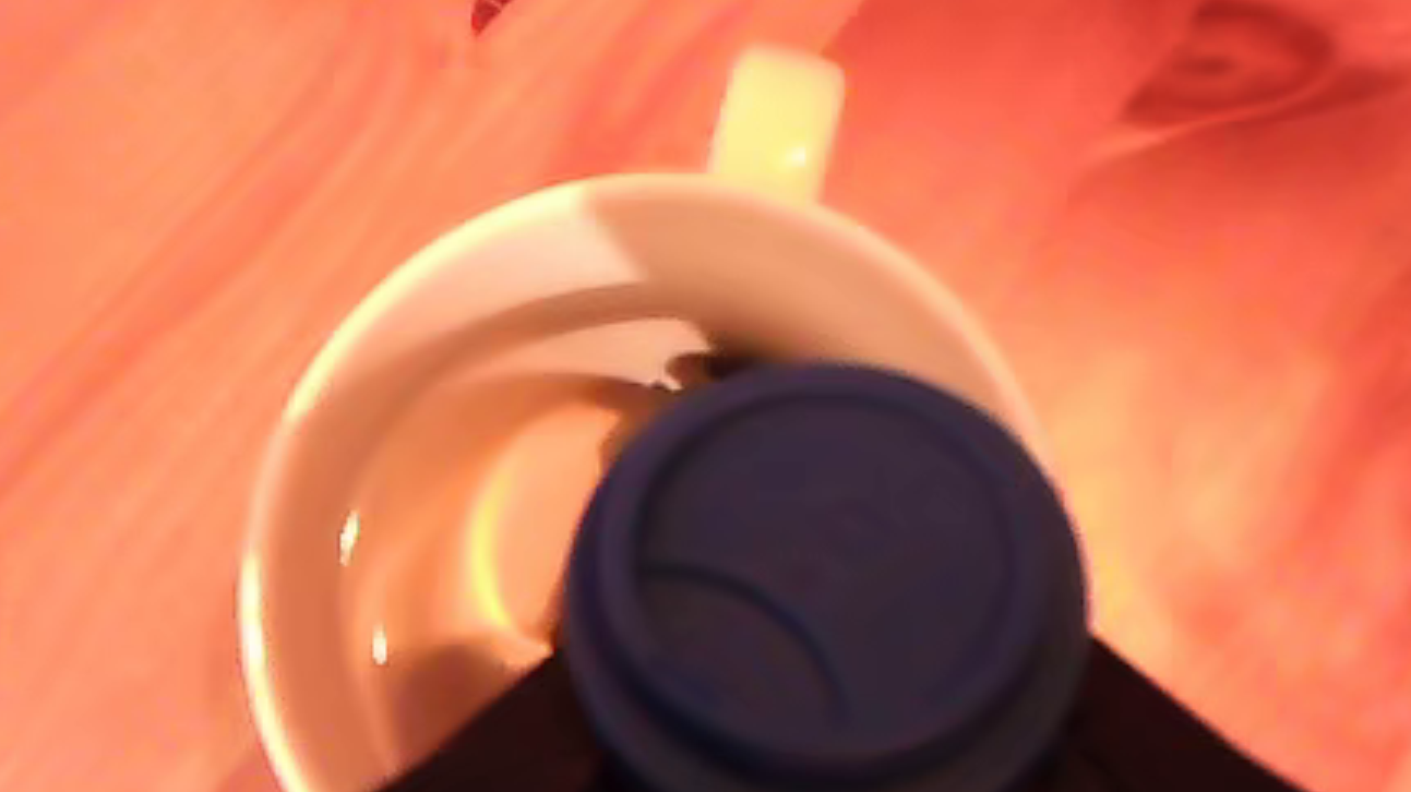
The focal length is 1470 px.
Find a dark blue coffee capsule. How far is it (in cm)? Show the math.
Location: (826, 597)
Edge pixels: (623, 449), (1027, 772)
Apparent size = √((1027 − 623)² + (772 − 449)²) = 517 px
True size ≈ 3.5 cm
Depth = focal length × true size / apparent size = 1470 × 3.5 / 517 = 10.0 cm
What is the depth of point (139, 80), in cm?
23.9
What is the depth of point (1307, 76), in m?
0.258
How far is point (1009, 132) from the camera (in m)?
0.250
